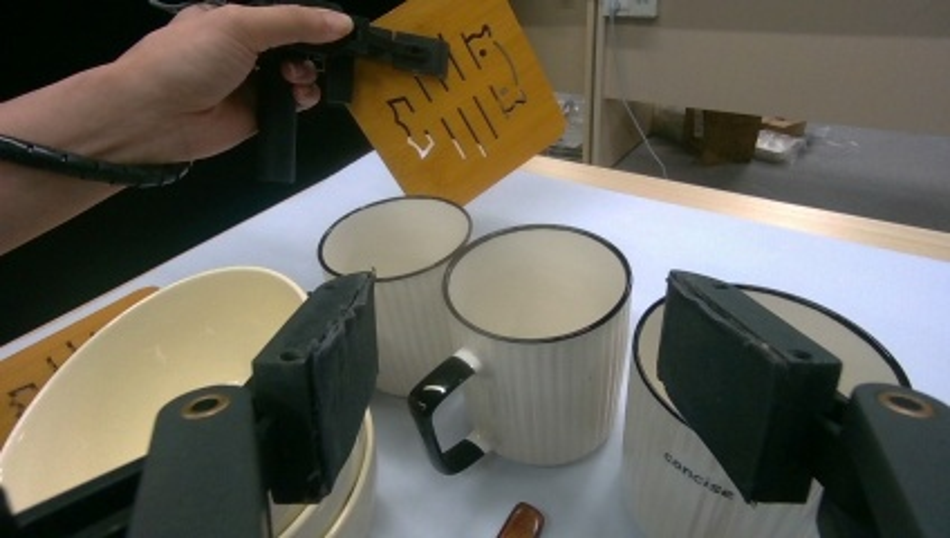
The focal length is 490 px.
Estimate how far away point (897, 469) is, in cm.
5.0
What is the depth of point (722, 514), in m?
0.167
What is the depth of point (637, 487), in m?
0.202
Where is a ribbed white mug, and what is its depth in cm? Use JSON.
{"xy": [538, 279], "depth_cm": 27.0}
